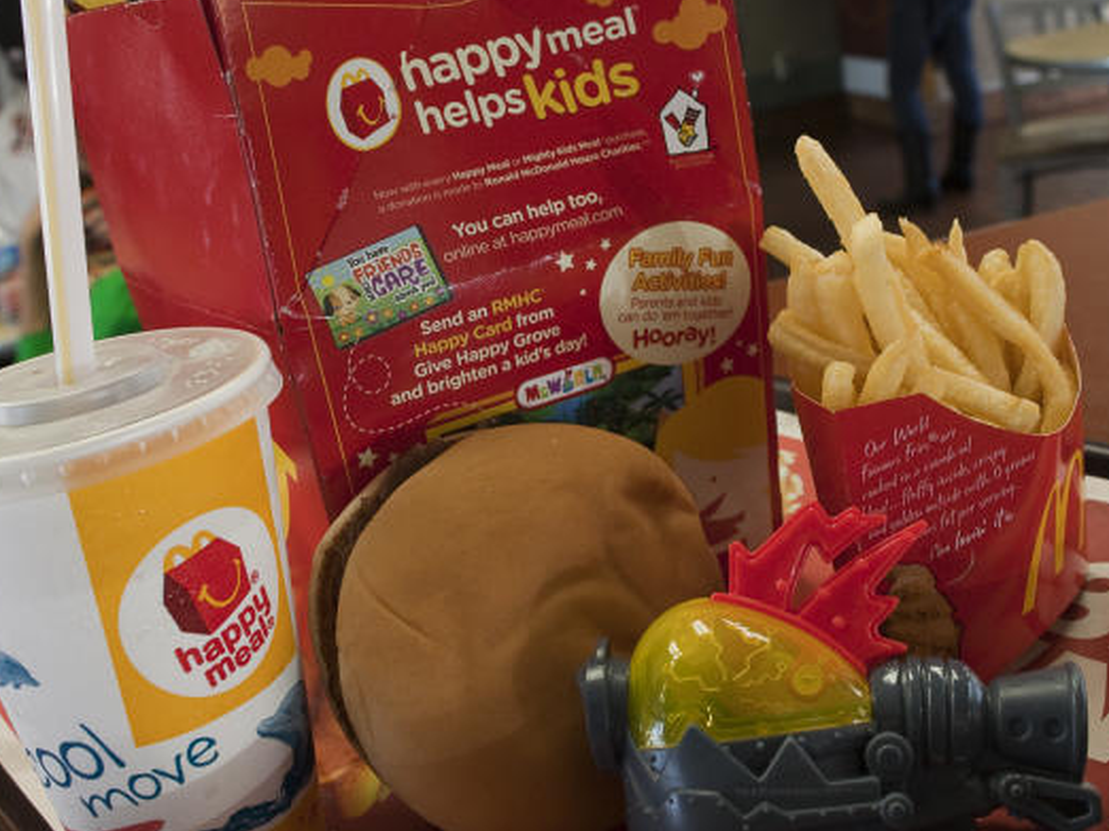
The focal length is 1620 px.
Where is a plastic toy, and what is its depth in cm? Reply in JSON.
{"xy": [823, 717], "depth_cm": 30.7}
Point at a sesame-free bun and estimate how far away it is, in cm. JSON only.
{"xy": [500, 623], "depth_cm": 33.6}
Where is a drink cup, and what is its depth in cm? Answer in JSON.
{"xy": [130, 611], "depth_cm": 31.3}
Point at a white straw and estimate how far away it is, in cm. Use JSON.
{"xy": [58, 154], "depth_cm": 31.3}
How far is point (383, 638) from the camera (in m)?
0.341
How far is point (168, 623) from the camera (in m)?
0.318
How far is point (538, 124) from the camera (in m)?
0.379
